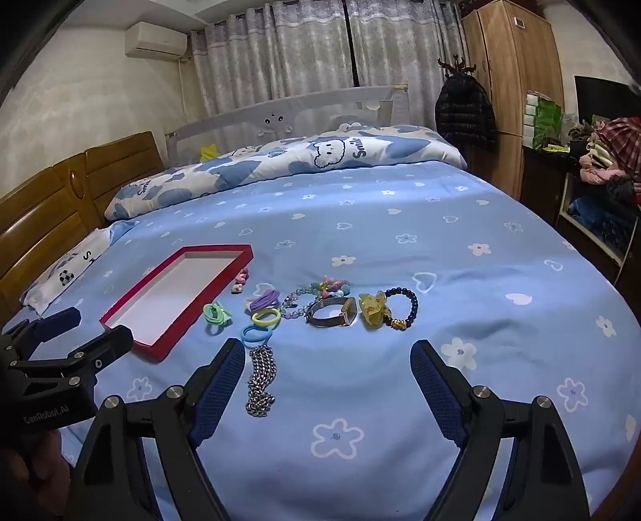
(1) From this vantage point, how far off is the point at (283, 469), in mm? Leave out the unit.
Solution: 149
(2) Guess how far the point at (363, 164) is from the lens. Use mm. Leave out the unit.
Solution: 1060
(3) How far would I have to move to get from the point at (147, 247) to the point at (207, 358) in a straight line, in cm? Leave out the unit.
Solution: 59.3
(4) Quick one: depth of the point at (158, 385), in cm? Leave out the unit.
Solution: 21.9
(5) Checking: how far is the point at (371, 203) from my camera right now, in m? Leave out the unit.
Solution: 0.674
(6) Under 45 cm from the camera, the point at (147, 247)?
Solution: no
